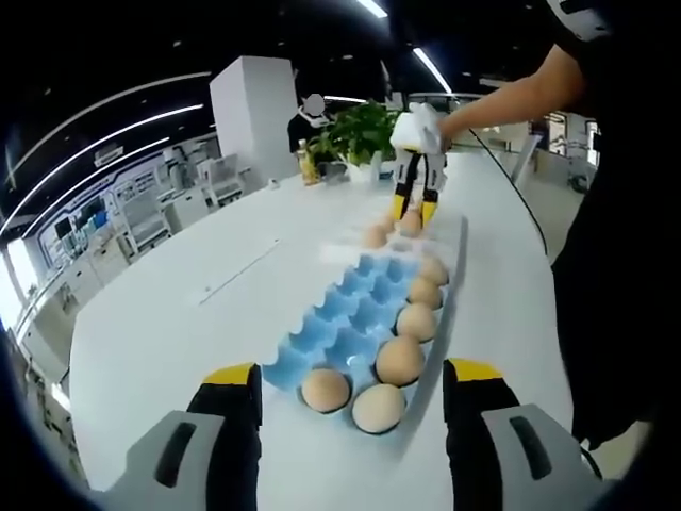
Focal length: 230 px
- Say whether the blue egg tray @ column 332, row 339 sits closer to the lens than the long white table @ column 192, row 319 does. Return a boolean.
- true
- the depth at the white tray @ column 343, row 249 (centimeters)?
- 38.1 centimeters
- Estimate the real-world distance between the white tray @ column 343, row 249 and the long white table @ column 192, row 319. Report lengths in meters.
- 0.293 meters
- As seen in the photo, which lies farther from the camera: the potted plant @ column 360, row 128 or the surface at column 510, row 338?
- the potted plant @ column 360, row 128
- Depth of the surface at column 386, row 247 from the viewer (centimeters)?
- 36.2 centimeters
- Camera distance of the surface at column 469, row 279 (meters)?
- 0.314 meters
